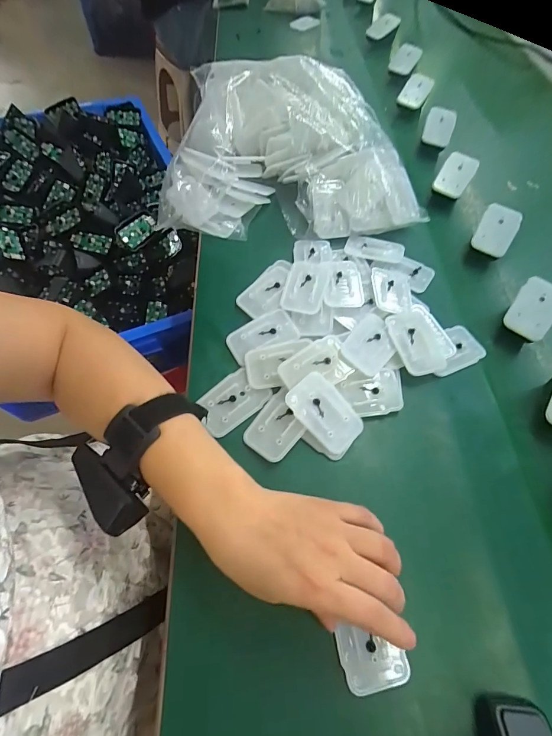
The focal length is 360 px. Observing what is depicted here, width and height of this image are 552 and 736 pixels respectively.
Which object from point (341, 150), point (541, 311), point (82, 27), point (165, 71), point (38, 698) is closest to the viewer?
point (38, 698)

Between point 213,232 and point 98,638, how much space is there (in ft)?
1.356

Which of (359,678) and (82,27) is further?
(82,27)

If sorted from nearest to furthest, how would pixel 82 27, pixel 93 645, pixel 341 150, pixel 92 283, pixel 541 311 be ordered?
pixel 93 645
pixel 541 311
pixel 341 150
pixel 92 283
pixel 82 27

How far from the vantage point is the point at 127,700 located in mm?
288

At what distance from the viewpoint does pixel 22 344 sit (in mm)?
253

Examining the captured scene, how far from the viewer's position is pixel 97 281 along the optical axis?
0.553 metres

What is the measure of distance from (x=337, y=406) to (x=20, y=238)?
1.863ft

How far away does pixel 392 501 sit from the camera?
1.021 feet

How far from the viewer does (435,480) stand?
1.027ft

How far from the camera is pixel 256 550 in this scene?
8.78 inches

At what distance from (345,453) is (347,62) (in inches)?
26.04

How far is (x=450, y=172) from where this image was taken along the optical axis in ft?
1.549

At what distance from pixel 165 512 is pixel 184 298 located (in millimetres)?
345

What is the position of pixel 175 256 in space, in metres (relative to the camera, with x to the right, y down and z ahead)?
(-0.169, -0.187, 0.605)

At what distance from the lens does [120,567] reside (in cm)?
31.5

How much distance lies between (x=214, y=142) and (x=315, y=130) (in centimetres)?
12.6

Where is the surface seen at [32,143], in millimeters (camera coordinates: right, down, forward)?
(-430, -397, 636)

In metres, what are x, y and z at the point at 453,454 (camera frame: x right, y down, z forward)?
(0.157, 0.077, 0.320)

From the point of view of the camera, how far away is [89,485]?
25.7cm

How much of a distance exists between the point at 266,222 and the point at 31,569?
414 millimetres

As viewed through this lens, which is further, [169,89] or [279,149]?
[169,89]

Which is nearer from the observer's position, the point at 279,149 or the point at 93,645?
the point at 93,645
